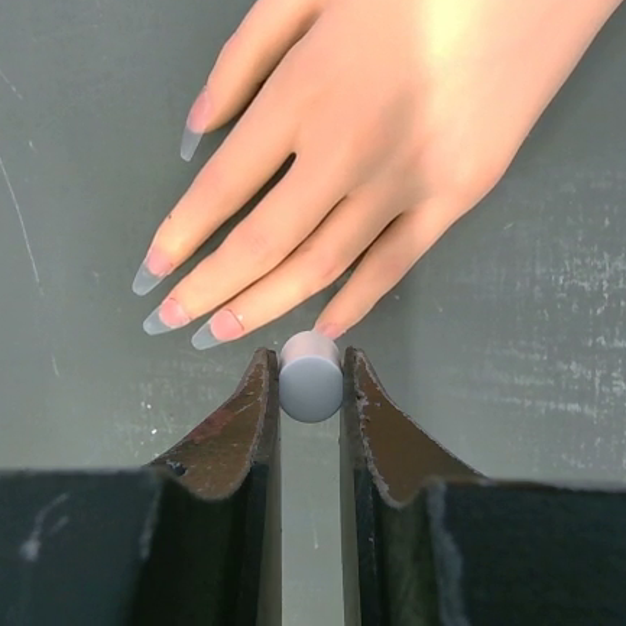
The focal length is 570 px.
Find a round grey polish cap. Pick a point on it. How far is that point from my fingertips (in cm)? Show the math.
Where the fingertips would meet: pixel (318, 360), depth ≈ 14.9 cm
Round grey polish cap: pixel (311, 382), depth ≈ 12.6 cm
Ahead = object depth - fingertip depth = 12.6 - 14.9 = -2.3 cm
Right of the fingertips ≈ -0.1 cm
Down from the fingertips ≈ 0.2 cm
Straight-line distance = √(ahead² + right² + down²) = √((-2.3)² + (-0.1)² + 0.2²) = 2.3 cm
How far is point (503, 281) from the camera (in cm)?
18.0
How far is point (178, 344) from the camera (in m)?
0.206
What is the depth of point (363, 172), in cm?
15.7
